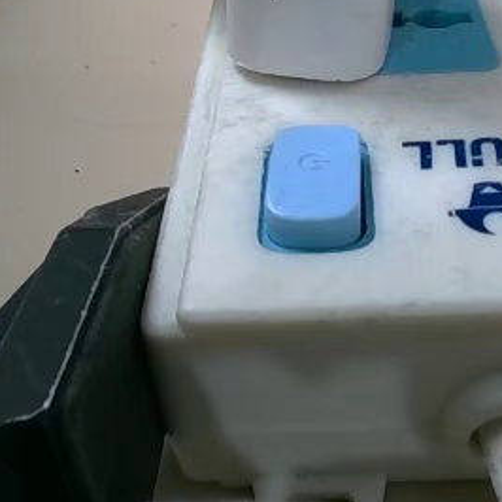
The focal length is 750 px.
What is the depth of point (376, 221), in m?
0.081
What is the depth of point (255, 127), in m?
0.094
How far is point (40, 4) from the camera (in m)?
0.199
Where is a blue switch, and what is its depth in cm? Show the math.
Pixel: (314, 208)
Opposite edges: (265, 187), (361, 187)
Span in pixels = 361 - 265 = 96 px
Actual span ≈ 1.0 cm
Depth = focal length · actual span / span in pixels = 750 · 1.0 / 96 = 7.8 cm
